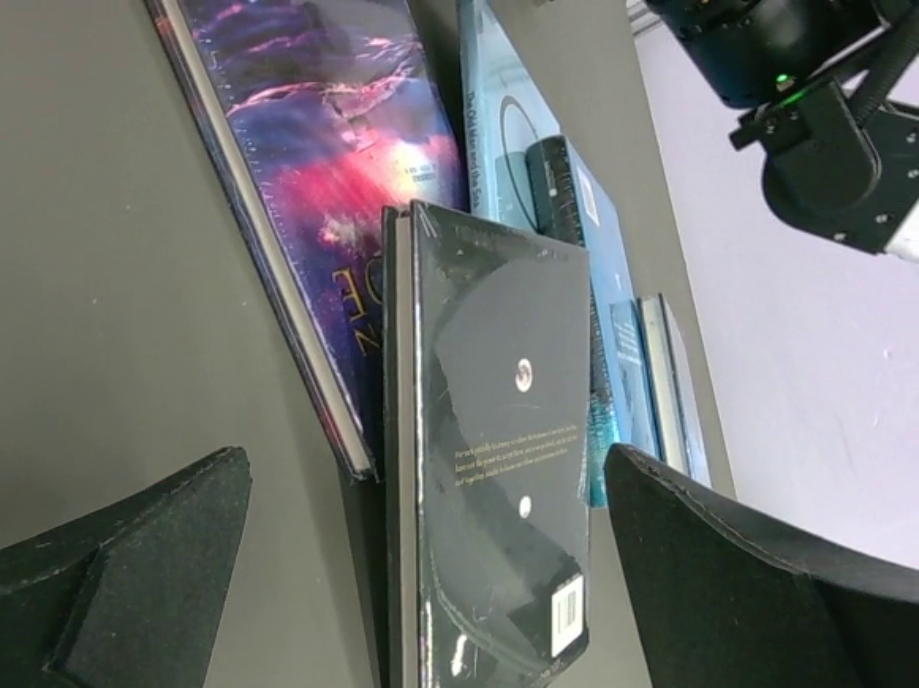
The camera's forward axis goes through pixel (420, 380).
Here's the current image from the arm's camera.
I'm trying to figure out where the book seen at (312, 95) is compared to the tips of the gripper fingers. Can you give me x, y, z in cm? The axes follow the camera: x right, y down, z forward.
[-4.5, -13.5, 10.1]
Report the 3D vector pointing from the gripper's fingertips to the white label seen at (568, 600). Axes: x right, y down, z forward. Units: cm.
[7.4, 9.3, 16.4]
